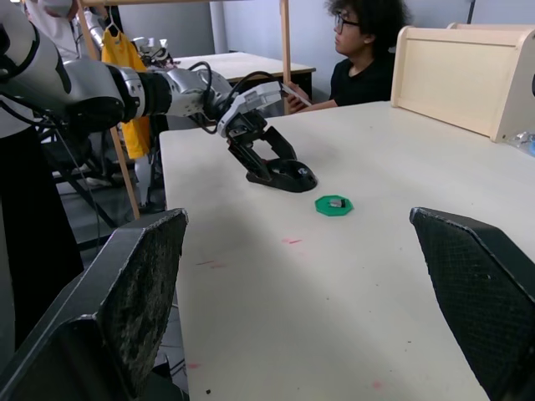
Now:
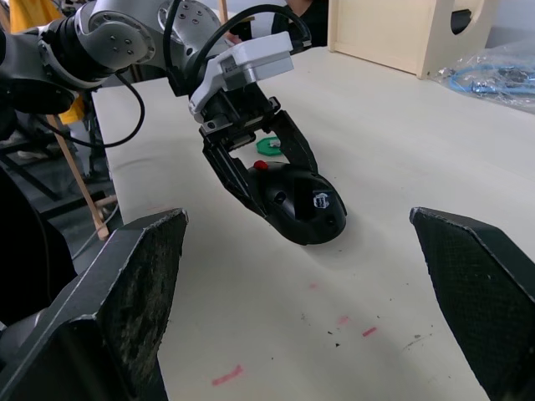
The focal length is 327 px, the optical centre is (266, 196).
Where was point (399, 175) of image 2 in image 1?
hidden
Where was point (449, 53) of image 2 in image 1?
[529, 116]
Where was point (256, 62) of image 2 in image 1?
moved
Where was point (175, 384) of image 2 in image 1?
out of view
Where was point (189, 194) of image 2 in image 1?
[243, 251]
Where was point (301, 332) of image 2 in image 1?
out of view
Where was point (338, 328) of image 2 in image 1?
out of view
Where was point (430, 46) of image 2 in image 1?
[507, 109]
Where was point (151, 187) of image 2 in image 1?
[206, 239]
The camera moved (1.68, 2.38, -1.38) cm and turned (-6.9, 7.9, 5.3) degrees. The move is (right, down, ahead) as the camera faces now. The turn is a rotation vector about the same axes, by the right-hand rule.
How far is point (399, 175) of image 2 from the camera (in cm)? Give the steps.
Match in image 1: hidden, so can't triangulate
Depth ≈ 36.5 cm
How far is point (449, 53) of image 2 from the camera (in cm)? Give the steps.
Match in image 1: (529, 116)
Lens distortion: too large to triangulate
Depth ≈ 60.6 cm
